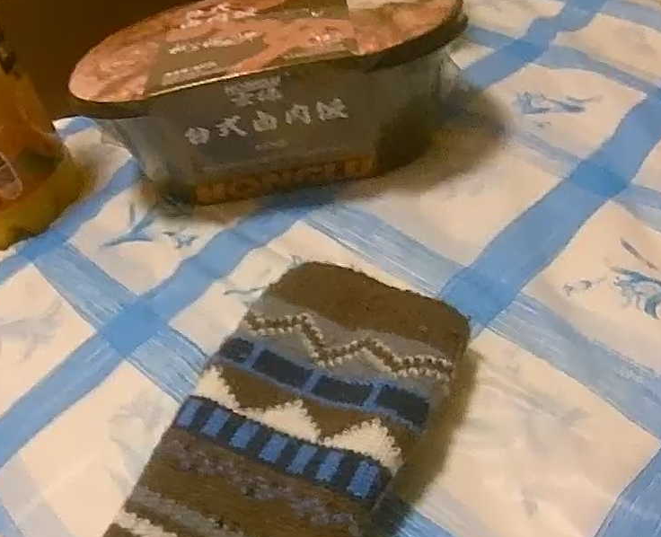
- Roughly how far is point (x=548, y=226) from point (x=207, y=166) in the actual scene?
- approx. 174 mm
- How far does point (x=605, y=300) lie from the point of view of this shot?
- approx. 276 mm
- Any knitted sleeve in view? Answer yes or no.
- yes
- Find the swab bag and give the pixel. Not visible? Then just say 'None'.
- None
